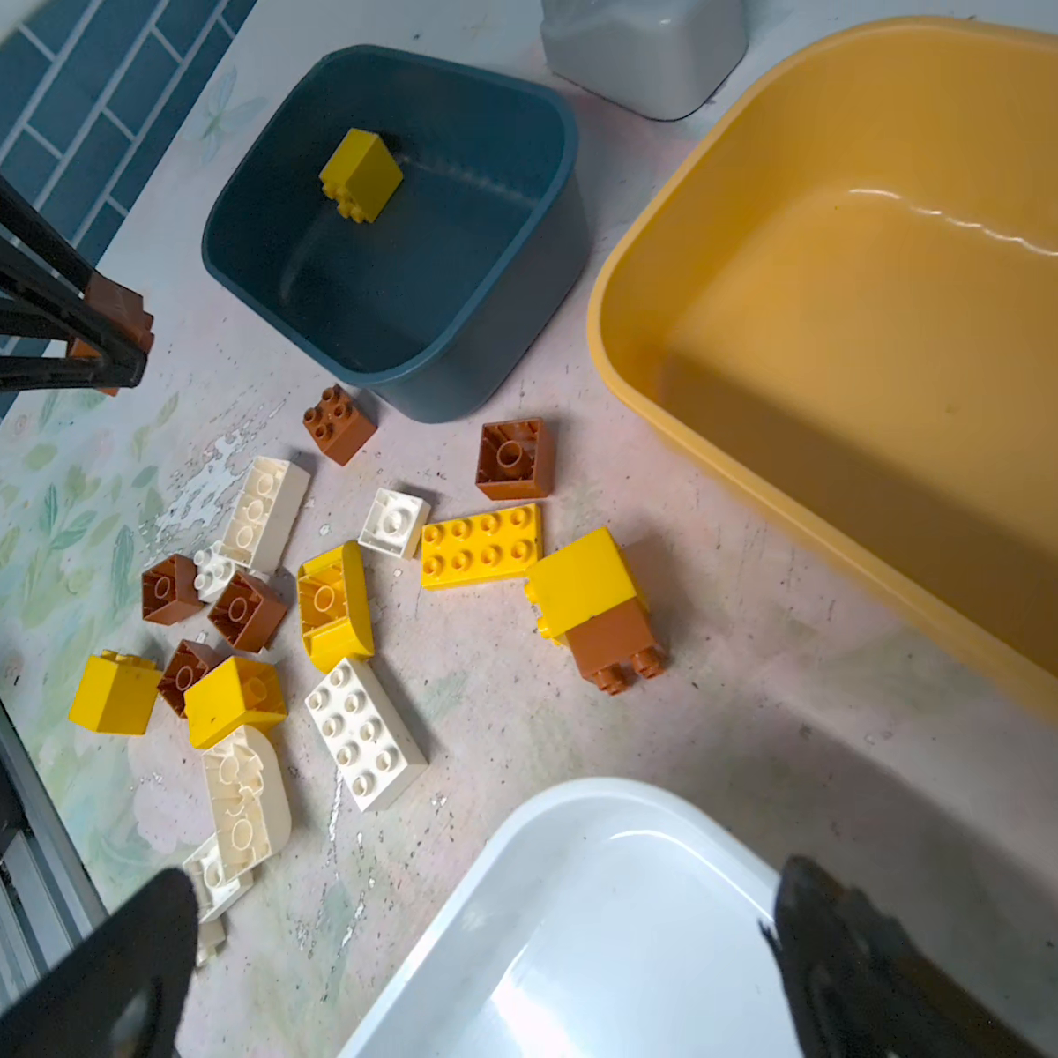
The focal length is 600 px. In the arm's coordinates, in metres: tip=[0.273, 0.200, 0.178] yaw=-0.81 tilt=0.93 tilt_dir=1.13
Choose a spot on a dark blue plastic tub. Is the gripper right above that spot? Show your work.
Dark blue plastic tub: at (416, 299)
Going straight down, the gripper lands at: (650, 839)
Error right in the image: about -0.112 m
Error up in the image: about 0.290 m
Image right, in the arm's axes = (cos(yaw), sin(yaw)) = (cos(-0.81), sin(-0.81)) = (0.689, -0.724)
Image up, in the arm's axes = (-sin(yaw), cos(yaw)) = (0.724, 0.689)
Move = error right * image right + error up * image up = -0.112 * (0.689, -0.724) + 0.290 * (0.724, 0.689) = (0.133, 0.281) m
Goal = tip + move = (0.273, 0.200) + (0.133, 0.281) = (0.406, 0.481) m
Length of the move = sqrt(0.133^2 + 0.281^2) = 0.311 m
Lined up (within 0.02 m)? 0.311 >= 0.02, so no
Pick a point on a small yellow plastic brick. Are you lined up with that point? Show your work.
Small yellow plastic brick: at (480, 548)
Going straight down, the gripper lands at: (650, 839)
Error right in the image: about -0.067 m
Error up in the image: about 0.122 m
Image right, in the arm's axes = (cos(yaw), sin(yaw)) = (cos(-0.81), sin(-0.81)) = (0.689, -0.724)
Image up, in the arm's axes = (-sin(yaw), cos(yaw)) = (0.724, 0.689)
Move = error right * image right + error up * image up = -0.067 * (0.689, -0.724) + 0.122 * (0.724, 0.689) = (0.042, 0.133) m
Goal = tip + move = (0.273, 0.200) + (0.042, 0.133) = (0.315, 0.333) m
Length of the move = sqrt(0.042^2 + 0.133^2) = 0.139 m
Lined up (within 0.02 m)? 0.139 >= 0.02, so no
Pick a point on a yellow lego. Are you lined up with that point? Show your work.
Yellow lego: at (363, 174)
Going straight down, the gripper lands at: (650, 839)
Error right in the image: about -0.139 m
Error up in the image: about 0.375 m
Image right, in the arm's axes = (cos(yaw), sin(yaw)) = (cos(-0.81), sin(-0.81)) = (0.689, -0.724)
Image up, in the arm's axes = (-sin(yaw), cos(yaw)) = (0.724, 0.689)
Move = error right * image right + error up * image up = -0.139 * (0.689, -0.724) + 0.375 * (0.724, 0.689) = (0.176, 0.359) m
Goal = tip + move = (0.273, 0.200) + (0.176, 0.359) = (0.449, 0.559) m
Length of the move = sqrt(0.176^2 + 0.359^2) = 0.400 m
Lined up (within 0.02 m)? 0.400 >= 0.02, so no
